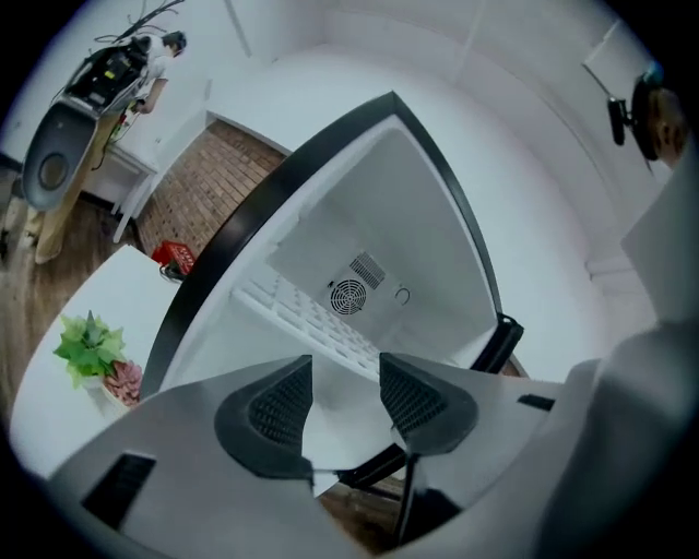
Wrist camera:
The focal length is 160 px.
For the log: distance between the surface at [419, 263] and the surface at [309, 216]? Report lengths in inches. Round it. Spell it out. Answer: Nine inches
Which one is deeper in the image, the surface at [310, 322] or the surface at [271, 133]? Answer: The surface at [271, 133]
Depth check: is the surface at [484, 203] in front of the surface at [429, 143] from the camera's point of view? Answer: No
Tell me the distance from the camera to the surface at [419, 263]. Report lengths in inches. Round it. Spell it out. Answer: Eleven inches
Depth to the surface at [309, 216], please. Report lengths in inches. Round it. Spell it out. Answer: Twelve inches
